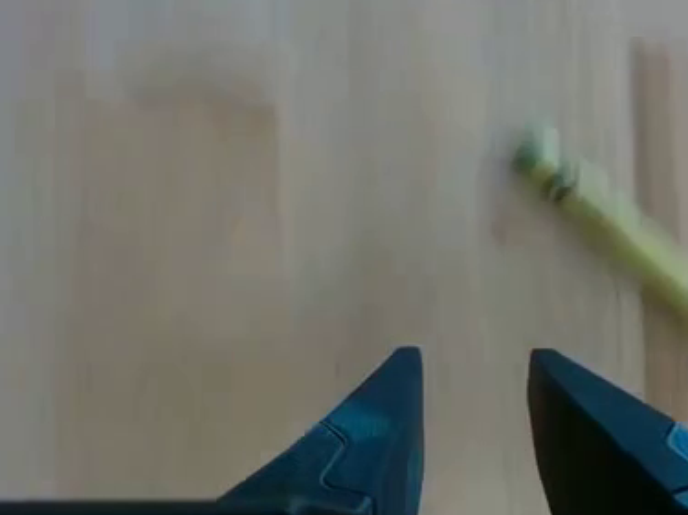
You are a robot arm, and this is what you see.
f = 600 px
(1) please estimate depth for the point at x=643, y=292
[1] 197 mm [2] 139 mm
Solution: [2]
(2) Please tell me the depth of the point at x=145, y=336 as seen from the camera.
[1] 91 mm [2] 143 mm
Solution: [2]
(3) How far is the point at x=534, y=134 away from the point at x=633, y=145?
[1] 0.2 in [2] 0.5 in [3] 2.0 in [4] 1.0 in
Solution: [4]
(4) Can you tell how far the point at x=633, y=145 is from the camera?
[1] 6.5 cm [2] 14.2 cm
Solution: [2]
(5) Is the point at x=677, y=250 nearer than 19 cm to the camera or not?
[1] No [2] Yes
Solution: [2]
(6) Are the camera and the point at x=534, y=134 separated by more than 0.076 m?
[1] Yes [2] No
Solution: [1]
